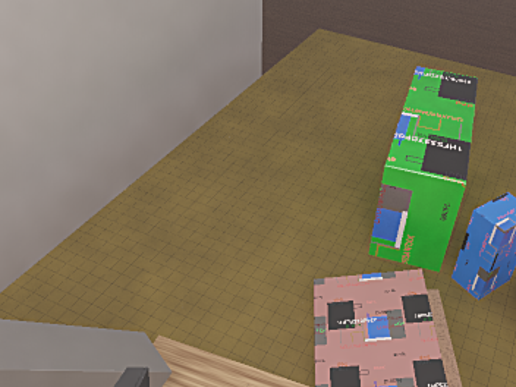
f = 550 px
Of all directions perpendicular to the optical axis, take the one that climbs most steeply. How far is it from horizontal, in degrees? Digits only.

51

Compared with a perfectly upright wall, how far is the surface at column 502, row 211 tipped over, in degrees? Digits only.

90

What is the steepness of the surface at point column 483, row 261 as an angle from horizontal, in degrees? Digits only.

90

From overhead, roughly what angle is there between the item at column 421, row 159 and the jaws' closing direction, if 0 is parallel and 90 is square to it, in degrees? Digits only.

74

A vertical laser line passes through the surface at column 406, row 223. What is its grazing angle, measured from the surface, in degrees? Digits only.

0

